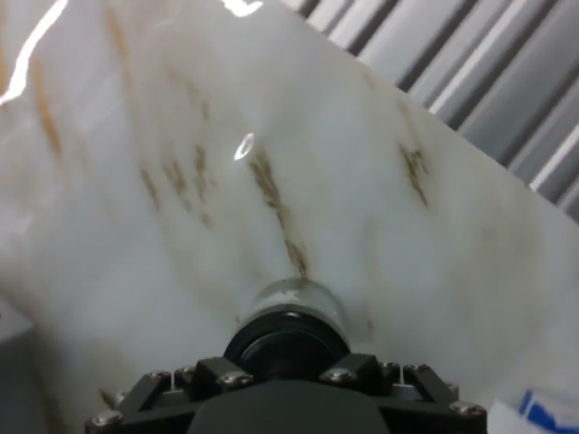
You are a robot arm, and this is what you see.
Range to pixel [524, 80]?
It's roughly 346 millimeters from the lens.
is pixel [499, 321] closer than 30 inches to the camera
Yes
